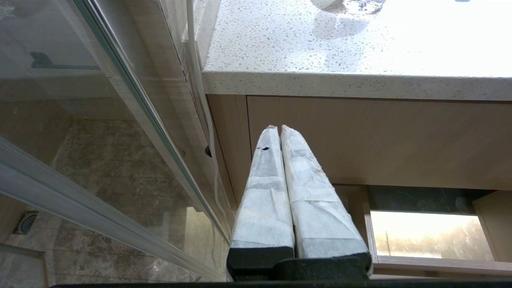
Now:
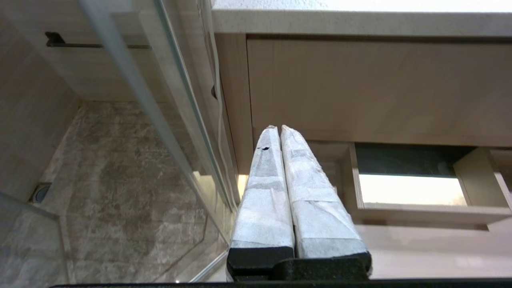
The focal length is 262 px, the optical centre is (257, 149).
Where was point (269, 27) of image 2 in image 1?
[274, 89]
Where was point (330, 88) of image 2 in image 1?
[344, 141]
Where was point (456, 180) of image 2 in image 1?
[476, 218]
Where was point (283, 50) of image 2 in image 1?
[291, 106]
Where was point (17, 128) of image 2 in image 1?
out of view
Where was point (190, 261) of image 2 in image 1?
out of view
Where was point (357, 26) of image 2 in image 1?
[384, 89]
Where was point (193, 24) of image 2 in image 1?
[181, 89]
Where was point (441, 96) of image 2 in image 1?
[473, 150]
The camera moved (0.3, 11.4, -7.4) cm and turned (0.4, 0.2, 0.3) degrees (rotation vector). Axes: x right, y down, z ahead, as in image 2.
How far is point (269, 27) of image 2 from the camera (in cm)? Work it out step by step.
Same point in image 1: (274, 89)
Lens distortion: small
With the camera's turn undone = (274, 89) rotated by (-0.4, -0.2, -0.3) degrees = (273, 91)
Shift in y = 91 - 27 = 64 px
Pixels from centre = 91 - 149 = -58 px
Depth = (focal length * move down - pixels from centre * move ahead) / shift = (262 * 11.4 - (-58) * (-7.4)) / 64 = (2986.8 - 429.2) / 64 = 2557.6 / 64 = 40.0 cm
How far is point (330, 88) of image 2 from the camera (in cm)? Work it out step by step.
Same point in image 1: (344, 141)
Lens distortion: small
With the camera's turn undone = (344, 141) rotated by (-0.4, -0.2, -0.3) degrees = (343, 142)
Shift in y = 142 - 88 = 54 px
Pixels from centre = 142 - 149 = -7 px
Depth = (focal length * move down - pixels from centre * move ahead) / shift = (262 * 11.4 - (-7) * (-7.4)) / 54 = (2986.8 - 51.8) / 54 = 2935 / 54 = 54.4 cm
